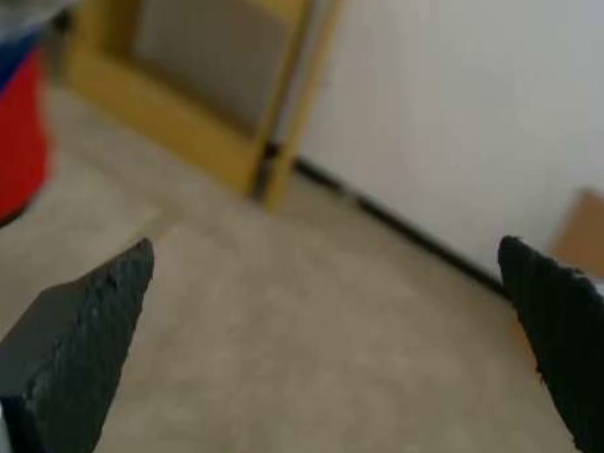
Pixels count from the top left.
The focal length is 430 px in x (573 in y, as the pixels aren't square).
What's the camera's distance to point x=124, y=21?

139 centimeters, roughly.

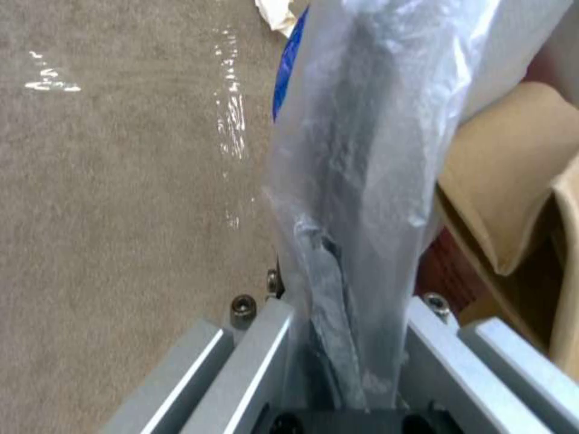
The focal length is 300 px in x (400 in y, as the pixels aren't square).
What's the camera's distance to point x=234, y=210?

42 centimeters, roughly.

